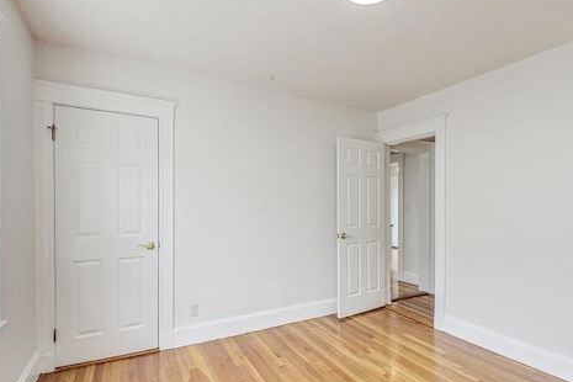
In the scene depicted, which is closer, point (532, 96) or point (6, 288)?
point (6, 288)

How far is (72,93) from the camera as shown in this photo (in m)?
2.57

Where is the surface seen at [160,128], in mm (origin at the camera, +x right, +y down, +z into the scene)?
(-1066, -519, 2848)

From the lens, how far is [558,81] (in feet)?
7.56

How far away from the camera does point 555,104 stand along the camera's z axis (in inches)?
91.4

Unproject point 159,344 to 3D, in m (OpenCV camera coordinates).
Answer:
(-1.09, 1.34, 2.72)

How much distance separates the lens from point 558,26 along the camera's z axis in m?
2.06

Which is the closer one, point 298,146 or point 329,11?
point 329,11

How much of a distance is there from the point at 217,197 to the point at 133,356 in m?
1.50

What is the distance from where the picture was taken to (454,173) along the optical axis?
9.94 feet

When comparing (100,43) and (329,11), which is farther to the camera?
(100,43)

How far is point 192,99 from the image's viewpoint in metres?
3.00

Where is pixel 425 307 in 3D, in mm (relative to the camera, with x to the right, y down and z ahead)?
(1752, 1466, 3746)

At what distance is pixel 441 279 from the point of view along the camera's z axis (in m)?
3.04

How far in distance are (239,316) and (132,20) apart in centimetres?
255

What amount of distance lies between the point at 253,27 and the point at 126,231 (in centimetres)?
186

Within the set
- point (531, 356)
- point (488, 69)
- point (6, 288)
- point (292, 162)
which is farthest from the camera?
point (292, 162)

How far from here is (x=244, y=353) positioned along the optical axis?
8.66 ft

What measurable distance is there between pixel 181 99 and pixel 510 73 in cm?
284

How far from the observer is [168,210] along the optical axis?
2822mm

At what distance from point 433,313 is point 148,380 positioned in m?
3.00

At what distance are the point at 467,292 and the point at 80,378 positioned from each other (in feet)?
10.7

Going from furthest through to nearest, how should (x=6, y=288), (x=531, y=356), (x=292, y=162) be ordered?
1. (x=292, y=162)
2. (x=531, y=356)
3. (x=6, y=288)
